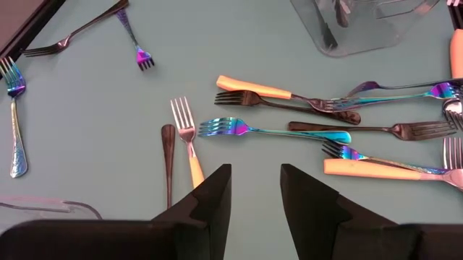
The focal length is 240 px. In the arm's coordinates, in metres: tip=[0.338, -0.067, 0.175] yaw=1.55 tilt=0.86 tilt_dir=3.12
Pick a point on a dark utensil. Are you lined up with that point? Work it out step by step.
Dark utensil: pixel (168, 162)
Where the gripper would land, going straight down: (244, 225)
Gap right in the image ≈ -0.096 m
Gap up in the image ≈ 0.077 m
Image right, in the arm's axes = (cos(yaw), sin(yaw)) = (cos(1.55), sin(1.55)) = (0.021, 1.000)
Image up, in the arm's axes = (-sin(yaw), cos(yaw)) = (-1.000, 0.021)
Move = gap right * image right + gap up * image up = -0.096 * (0.021, 1.000) + 0.077 * (-1.000, 0.021) = (-0.079, -0.094) m
New position = tip + move = (0.338, -0.067) + (-0.079, -0.094) = (0.259, -0.161) m
Distance to move = sqrt((-0.079)^2 + (-0.094)^2) = 0.123 m
Lined up (within 0.02 m)? 0.123 >= 0.02, so no
